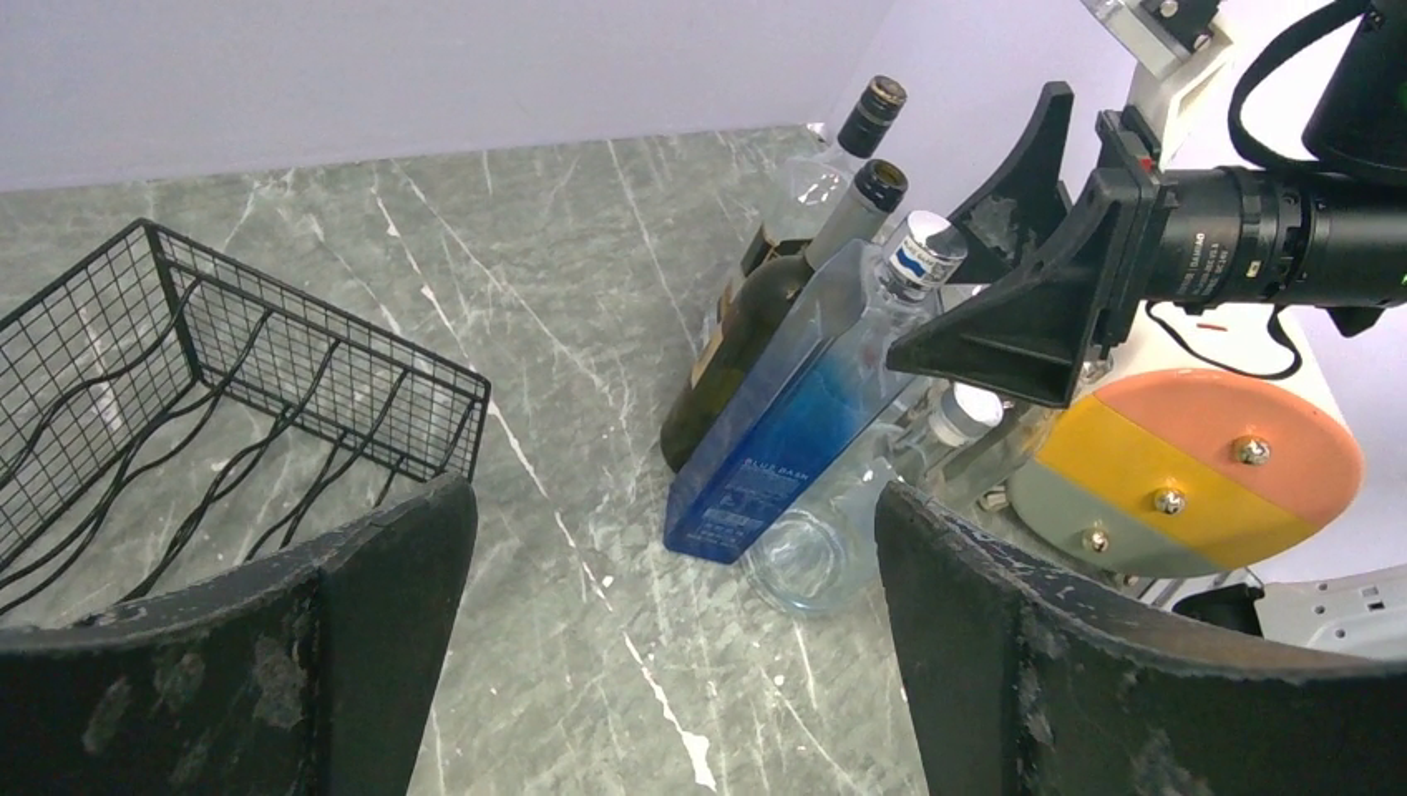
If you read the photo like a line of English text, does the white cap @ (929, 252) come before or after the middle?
after
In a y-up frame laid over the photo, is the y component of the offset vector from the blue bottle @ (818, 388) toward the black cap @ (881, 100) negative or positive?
positive
